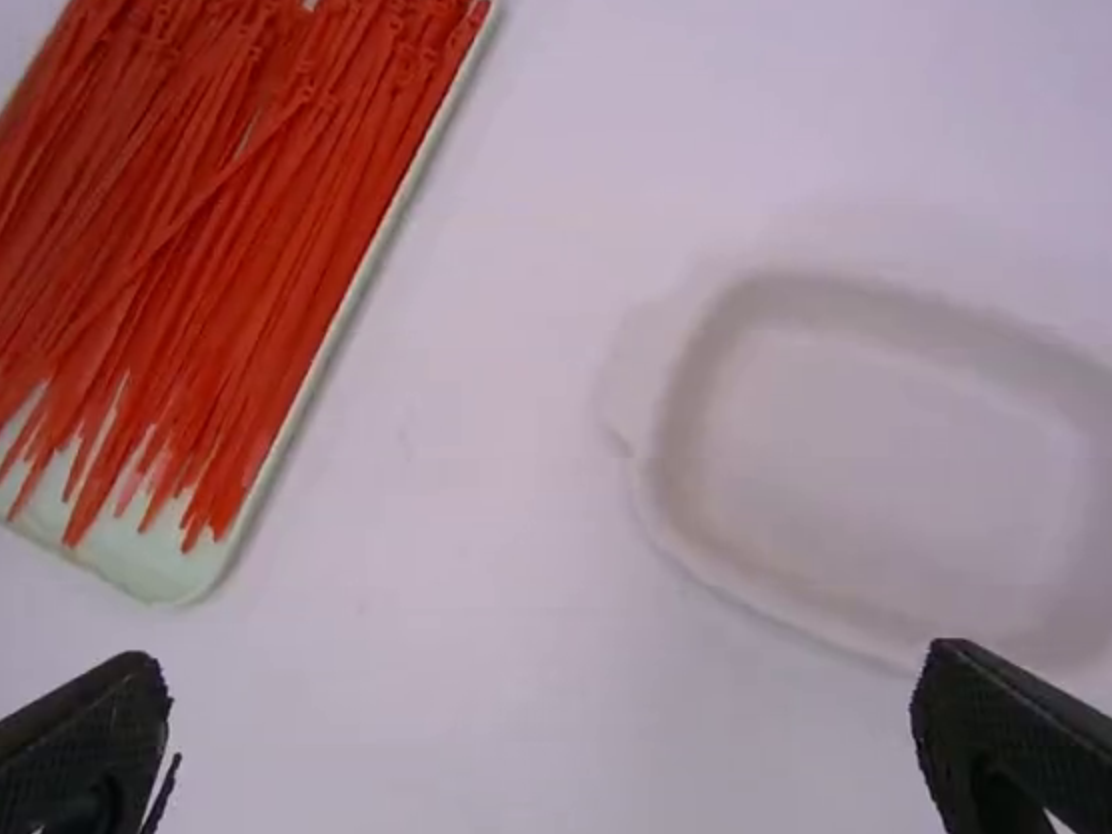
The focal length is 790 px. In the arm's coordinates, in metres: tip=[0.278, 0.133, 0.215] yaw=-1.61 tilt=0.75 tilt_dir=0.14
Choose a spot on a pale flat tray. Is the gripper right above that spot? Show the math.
Pale flat tray: at (159, 563)
Spot straight below the gripper: (648, 649)
Offset right in the picture ≈ -0.232 m
Offset up in the picture ≈ 0.041 m
Picture right, in the arm's axes = (cos(yaw), sin(yaw)) = (cos(-1.61), sin(-1.61)) = (-0.039, -0.999)
Picture up, in the arm's axes = (-sin(yaw), cos(yaw)) = (0.999, -0.039)
Move = offset right * picture right + offset up * picture up = -0.232 * (-0.039, -0.999) + 0.041 * (0.999, -0.039) = (0.050, 0.230) m
New position = tip + move = (0.278, 0.133) + (0.050, 0.230) = (0.328, 0.363) m
Length of the move = sqrt(0.050^2 + 0.230^2) = 0.235 m
Lined up (within 0.02 m)? 0.235 >= 0.02, so no
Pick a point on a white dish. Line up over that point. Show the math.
White dish: at (897, 465)
Spot straight below the gripper: (648, 649)
Offset right in the picture ≈ 0.109 m
Offset up in the picture ≈ 0.074 m
Picture right, in the arm's axes = (cos(yaw), sin(yaw)) = (cos(-1.61), sin(-1.61)) = (-0.039, -0.999)
Picture up, in the arm's axes = (-sin(yaw), cos(yaw)) = (0.999, -0.039)
Move = offset right * picture right + offset up * picture up = 0.109 * (-0.039, -0.999) + 0.074 * (0.999, -0.039) = (0.070, -0.112) m
New position = tip + move = (0.278, 0.133) + (0.070, -0.112) = (0.348, 0.021) m
Length of the move = sqrt(0.070^2 + (-0.112)^2) = 0.132 m
Lined up to begin with (within 0.02 m)? 0.132 >= 0.02, so no
